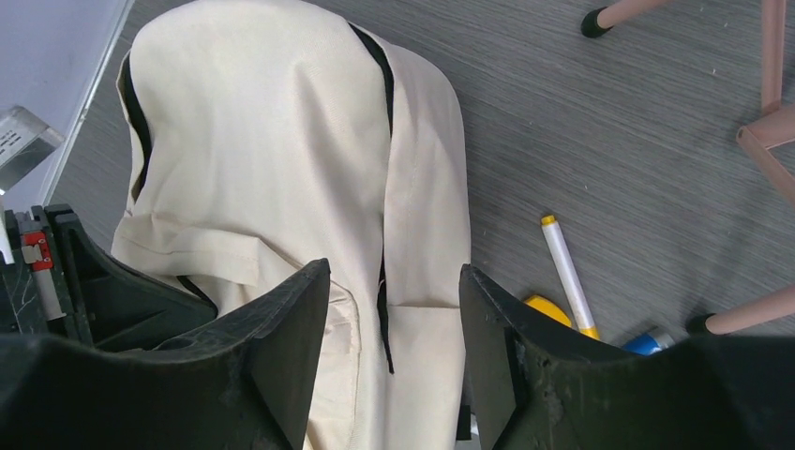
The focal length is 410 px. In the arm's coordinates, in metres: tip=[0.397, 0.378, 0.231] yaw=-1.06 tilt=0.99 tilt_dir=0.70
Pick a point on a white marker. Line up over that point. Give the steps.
White marker: at (550, 227)
Going straight down, the gripper lands at: (444, 266)
Gap right in the picture ≈ 0.072 m
Gap up in the picture ≈ 0.031 m
Picture right, in the arm's axes = (cos(yaw), sin(yaw)) = (cos(-1.06), sin(-1.06)) = (0.489, -0.872)
Picture up, in the arm's axes = (-sin(yaw), cos(yaw)) = (0.872, 0.489)
Move = gap right * picture right + gap up * picture up = 0.072 * (0.489, -0.872) + 0.031 * (0.872, 0.489) = (0.062, -0.048) m
Target = tip + move = (0.397, 0.378) + (0.062, -0.048) = (0.459, 0.330) m
Length of the move = sqrt(0.062^2 + (-0.048)^2) = 0.078 m
Lined up to begin with (within 0.02 m)? 0.078 >= 0.02, so no
